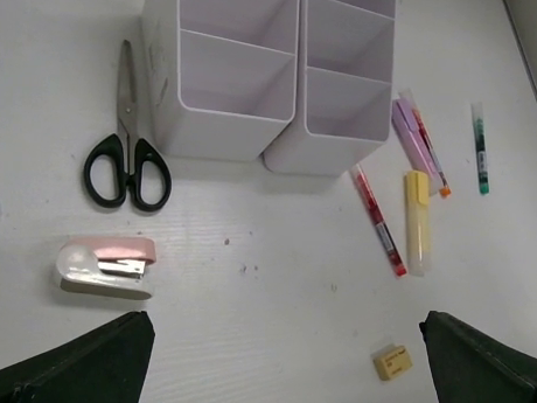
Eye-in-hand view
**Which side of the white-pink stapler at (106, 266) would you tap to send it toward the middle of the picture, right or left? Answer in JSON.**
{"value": "left"}

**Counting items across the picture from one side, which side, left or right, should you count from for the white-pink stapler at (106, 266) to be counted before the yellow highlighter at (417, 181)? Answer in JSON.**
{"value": "left"}

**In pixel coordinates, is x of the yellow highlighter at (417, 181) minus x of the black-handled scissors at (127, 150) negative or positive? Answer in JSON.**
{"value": "positive"}

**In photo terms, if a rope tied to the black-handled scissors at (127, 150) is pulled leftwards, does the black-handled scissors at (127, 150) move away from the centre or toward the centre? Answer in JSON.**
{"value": "away from the centre"}

